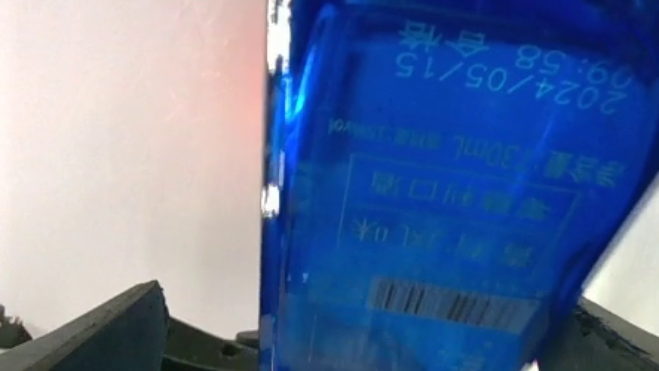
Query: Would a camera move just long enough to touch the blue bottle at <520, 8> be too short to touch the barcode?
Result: yes
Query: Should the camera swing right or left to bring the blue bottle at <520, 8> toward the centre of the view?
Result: right
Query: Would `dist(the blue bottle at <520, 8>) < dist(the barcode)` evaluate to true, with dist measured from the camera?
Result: yes
